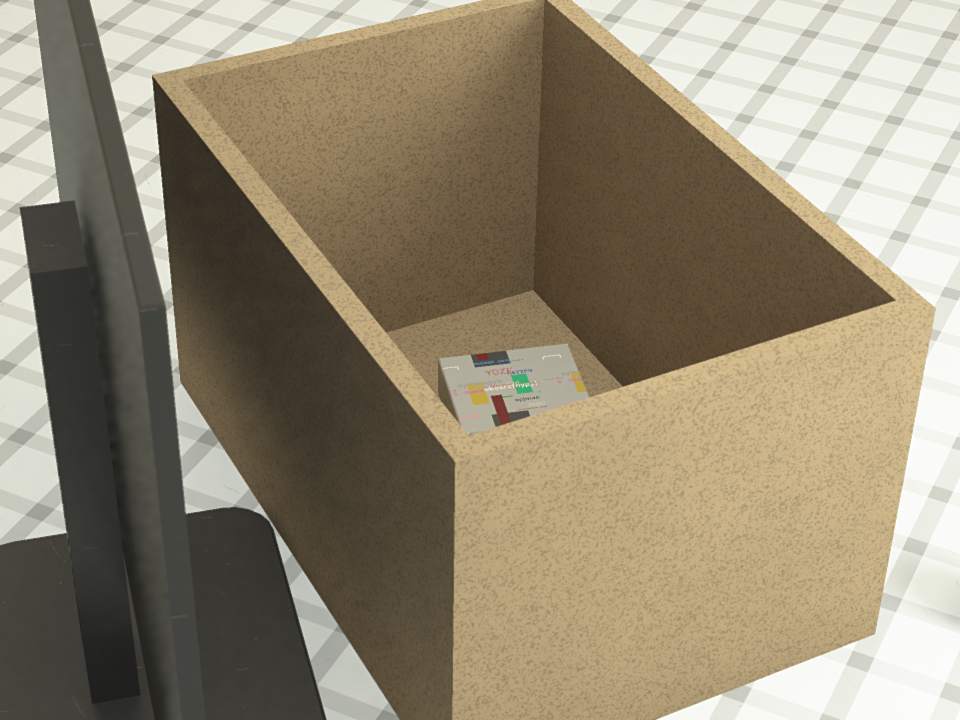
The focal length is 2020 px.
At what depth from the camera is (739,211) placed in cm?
109.1

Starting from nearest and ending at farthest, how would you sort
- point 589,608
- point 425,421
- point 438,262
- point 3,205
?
1. point 425,421
2. point 589,608
3. point 438,262
4. point 3,205

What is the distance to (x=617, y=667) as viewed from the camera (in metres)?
1.01

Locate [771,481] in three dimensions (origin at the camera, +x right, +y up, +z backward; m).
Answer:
(0.143, -0.059, -0.991)

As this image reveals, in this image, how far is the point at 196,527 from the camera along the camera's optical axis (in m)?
1.16

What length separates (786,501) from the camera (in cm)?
100.5

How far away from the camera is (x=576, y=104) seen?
122.9 cm

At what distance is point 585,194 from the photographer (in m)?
1.25

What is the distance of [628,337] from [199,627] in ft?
1.09

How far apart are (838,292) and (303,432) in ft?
0.94

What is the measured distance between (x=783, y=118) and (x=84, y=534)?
76.4 cm

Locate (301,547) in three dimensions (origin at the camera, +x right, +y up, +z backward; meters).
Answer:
(-0.100, -0.105, -1.132)

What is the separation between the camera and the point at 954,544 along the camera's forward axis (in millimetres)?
1168

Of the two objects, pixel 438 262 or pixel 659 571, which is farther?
pixel 438 262

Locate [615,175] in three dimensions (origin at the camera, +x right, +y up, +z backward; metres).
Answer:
(0.081, 0.110, -1.208)

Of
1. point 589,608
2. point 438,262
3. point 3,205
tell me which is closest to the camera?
point 589,608

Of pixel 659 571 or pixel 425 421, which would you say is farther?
pixel 659 571

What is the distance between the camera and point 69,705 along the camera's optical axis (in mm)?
1044

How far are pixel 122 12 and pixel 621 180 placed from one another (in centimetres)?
63.1

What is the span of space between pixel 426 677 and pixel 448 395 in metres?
0.27

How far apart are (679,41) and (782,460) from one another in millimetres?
732

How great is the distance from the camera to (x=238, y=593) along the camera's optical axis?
1112 mm

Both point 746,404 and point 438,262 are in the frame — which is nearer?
point 746,404
